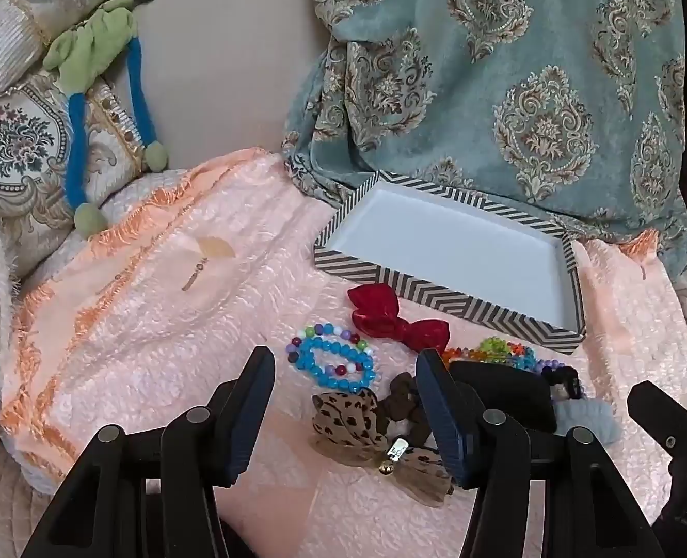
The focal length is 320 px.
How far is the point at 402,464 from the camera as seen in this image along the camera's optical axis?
194 mm

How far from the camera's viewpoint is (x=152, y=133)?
625 mm

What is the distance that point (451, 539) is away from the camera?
166 millimetres

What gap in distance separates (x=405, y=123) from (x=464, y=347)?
0.386 meters

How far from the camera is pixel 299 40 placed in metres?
0.476

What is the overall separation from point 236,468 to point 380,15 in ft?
1.984

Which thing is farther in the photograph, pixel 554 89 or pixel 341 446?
pixel 554 89

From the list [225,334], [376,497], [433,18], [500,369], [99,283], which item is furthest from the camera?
[433,18]

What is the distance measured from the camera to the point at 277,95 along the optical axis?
0.553 m

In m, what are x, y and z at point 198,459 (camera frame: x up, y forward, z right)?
(-0.042, 0.060, -0.034)

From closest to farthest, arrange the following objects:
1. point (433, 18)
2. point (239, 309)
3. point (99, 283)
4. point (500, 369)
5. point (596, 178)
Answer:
point (500, 369)
point (239, 309)
point (99, 283)
point (433, 18)
point (596, 178)

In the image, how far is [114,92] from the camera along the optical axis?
551mm

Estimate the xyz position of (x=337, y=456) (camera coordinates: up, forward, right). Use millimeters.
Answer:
(-121, 195, -4)

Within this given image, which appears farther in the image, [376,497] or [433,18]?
[433,18]

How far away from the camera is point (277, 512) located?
0.601 feet

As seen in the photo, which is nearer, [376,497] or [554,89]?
[376,497]

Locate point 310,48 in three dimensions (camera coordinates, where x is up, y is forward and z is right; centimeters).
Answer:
(43.4, 48.3, -6.2)

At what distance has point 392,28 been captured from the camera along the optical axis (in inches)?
16.13

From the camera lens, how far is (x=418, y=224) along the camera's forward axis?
0.455m

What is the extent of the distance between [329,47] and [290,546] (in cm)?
65.9

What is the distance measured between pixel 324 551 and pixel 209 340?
200mm

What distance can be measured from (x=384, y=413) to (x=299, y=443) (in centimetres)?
7.0

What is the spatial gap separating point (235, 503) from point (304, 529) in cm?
5.5
